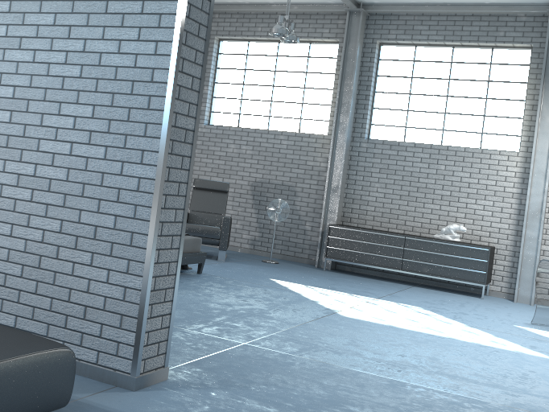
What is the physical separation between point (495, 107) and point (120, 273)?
781cm

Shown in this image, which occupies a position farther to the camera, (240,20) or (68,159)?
(240,20)

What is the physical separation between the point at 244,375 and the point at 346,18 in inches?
296

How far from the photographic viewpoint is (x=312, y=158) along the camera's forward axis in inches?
437

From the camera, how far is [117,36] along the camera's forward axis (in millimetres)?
3772

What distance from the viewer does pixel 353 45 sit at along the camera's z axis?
10.7 metres

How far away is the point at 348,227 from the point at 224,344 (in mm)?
5548

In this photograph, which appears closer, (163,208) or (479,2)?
(163,208)

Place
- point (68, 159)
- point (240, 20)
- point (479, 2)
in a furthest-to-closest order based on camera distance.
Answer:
point (240, 20)
point (479, 2)
point (68, 159)

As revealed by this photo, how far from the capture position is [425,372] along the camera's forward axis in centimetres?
495

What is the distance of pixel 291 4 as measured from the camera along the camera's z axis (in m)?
11.0

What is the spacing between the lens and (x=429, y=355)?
18.2ft

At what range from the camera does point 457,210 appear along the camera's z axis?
10218mm

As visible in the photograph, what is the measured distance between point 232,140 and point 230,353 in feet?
23.8

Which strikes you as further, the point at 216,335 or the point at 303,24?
the point at 303,24

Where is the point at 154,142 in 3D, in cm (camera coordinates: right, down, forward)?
(-62, -33, 366)

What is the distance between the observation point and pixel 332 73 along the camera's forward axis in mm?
11202

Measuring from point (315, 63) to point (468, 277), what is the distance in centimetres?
410

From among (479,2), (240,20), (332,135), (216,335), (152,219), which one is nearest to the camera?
(152,219)

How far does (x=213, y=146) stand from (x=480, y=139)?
424 centimetres

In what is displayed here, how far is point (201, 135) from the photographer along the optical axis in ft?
39.1

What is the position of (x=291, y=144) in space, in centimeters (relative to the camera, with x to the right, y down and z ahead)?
(27, -97, 1125)

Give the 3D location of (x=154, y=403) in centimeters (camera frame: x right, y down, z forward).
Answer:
(-59, 97, 352)
